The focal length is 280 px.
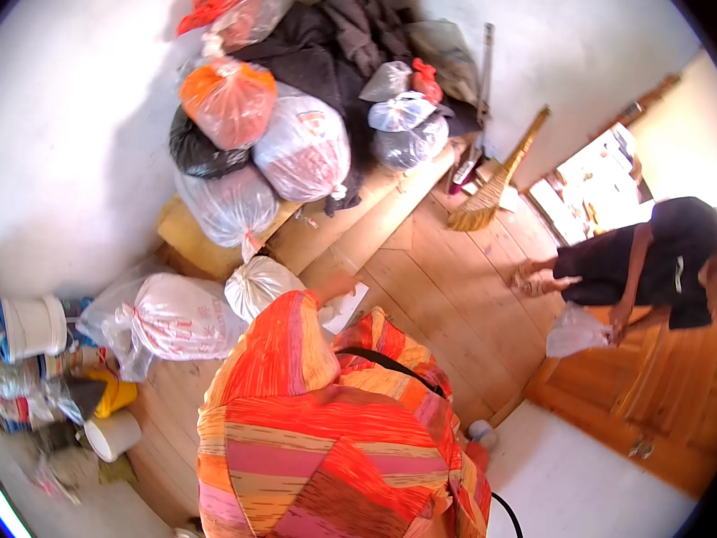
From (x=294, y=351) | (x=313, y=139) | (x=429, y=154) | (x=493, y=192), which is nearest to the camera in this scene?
(x=294, y=351)

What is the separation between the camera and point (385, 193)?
1.165 metres

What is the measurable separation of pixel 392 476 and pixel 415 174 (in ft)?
3.949

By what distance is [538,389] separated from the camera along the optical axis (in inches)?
45.86

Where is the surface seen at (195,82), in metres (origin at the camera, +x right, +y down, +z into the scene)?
(-0.413, -0.485, 0.493)

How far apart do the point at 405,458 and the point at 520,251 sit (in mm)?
1489

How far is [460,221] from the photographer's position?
136.6 centimetres

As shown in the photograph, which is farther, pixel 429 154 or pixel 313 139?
pixel 429 154

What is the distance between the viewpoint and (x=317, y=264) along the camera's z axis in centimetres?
117.6

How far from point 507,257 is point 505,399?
0.798 m

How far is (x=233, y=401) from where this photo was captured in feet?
0.432

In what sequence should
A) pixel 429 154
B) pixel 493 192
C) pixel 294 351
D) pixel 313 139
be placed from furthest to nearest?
1. pixel 493 192
2. pixel 429 154
3. pixel 313 139
4. pixel 294 351

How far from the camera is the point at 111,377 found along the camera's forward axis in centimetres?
114.9

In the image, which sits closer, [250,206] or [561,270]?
[250,206]

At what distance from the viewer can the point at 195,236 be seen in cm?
97.6

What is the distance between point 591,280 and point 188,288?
1.719m

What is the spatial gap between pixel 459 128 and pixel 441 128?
0.268m

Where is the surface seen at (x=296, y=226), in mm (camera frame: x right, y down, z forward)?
(-259, -178, 1119)

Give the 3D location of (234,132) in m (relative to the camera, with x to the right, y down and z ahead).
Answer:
(-0.317, -0.354, 0.595)

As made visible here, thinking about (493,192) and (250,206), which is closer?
(250,206)

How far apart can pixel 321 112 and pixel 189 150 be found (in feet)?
1.372

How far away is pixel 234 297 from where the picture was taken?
0.922m

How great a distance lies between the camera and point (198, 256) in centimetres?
99.7
